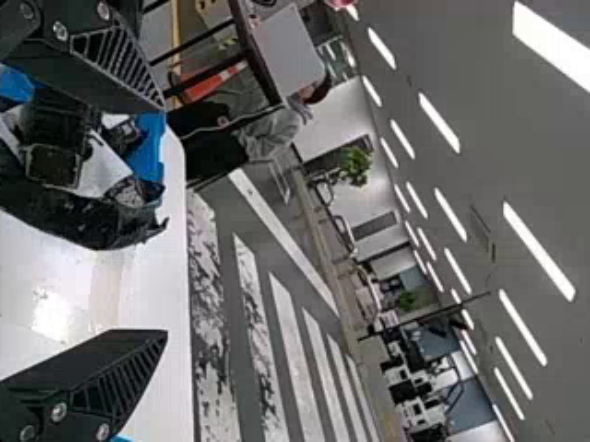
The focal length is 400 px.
From where the picture was taken, point column 578, row 76 is about two hundred forty-two centimetres away.
Of point column 448, row 393 and point column 478, row 236, the more remote from the camera is point column 448, row 393.
The Euclidean distance from point column 478, row 236 to point column 150, row 256 measures six hundred eleven centimetres.
